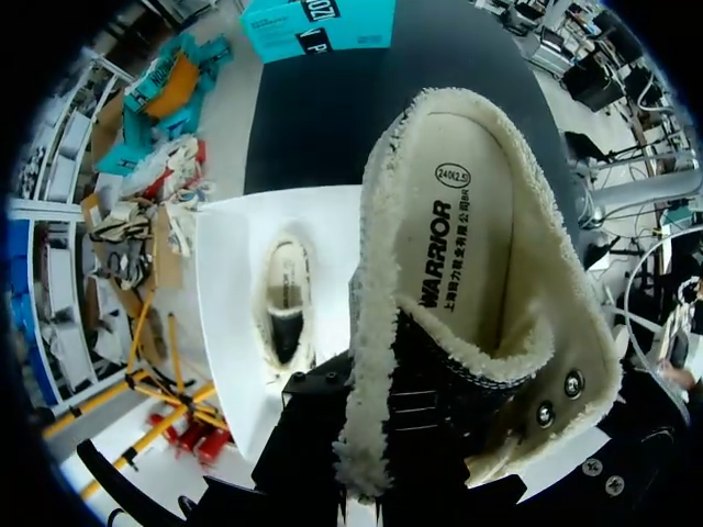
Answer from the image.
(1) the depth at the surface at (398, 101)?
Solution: From the look of it, the surface at (398, 101) is 32.0cm from the camera.
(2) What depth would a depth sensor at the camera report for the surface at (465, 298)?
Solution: From the viewpoint of this photo, the surface at (465, 298) is 12.4cm away.
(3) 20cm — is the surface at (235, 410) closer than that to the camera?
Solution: nope
